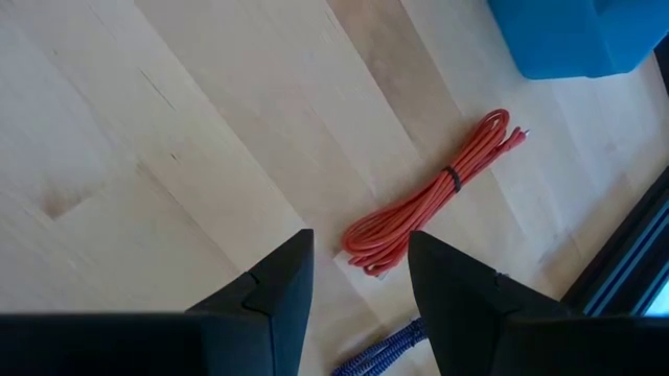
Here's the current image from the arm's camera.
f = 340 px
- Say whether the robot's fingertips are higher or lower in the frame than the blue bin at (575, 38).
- Lower
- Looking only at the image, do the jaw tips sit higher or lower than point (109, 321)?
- Higher
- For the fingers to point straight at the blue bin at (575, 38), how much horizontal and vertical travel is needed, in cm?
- Right: 14.6 cm; up: 6.9 cm
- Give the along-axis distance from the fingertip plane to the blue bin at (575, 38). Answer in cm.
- Approx. 14.1 cm
